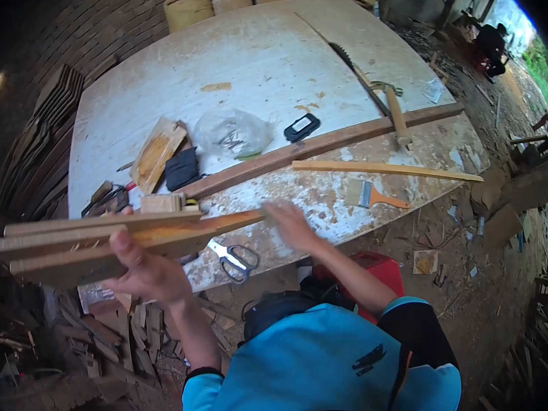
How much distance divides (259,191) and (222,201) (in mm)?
101

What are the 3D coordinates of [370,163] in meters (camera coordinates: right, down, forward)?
(0.263, -0.114, 0.531)

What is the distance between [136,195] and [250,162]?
38.3 centimetres

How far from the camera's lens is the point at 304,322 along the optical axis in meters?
0.333

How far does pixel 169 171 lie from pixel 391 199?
1.981ft

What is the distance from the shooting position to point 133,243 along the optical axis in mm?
121

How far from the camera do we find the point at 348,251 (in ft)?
4.243

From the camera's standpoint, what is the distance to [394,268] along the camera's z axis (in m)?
0.729

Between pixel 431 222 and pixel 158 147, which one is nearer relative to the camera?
pixel 158 147

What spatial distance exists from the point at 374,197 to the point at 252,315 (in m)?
0.418

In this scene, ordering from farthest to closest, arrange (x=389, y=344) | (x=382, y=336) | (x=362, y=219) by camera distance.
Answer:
(x=362, y=219)
(x=382, y=336)
(x=389, y=344)

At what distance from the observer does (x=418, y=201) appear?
52.0 centimetres

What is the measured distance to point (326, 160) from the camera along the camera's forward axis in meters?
0.553

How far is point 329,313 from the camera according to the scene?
12.75 inches

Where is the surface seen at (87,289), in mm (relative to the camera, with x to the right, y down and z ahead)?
(-742, 331, 559)

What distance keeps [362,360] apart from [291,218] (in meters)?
0.312

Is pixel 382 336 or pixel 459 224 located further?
pixel 459 224

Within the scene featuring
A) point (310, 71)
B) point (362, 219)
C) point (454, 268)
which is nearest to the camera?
point (362, 219)

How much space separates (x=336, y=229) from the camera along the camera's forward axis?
1.689ft

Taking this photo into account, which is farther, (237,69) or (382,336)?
(237,69)

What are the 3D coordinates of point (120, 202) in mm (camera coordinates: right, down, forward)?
(-489, -15, 558)

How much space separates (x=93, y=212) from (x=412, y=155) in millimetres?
1125

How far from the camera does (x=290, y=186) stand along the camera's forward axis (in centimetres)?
54.7
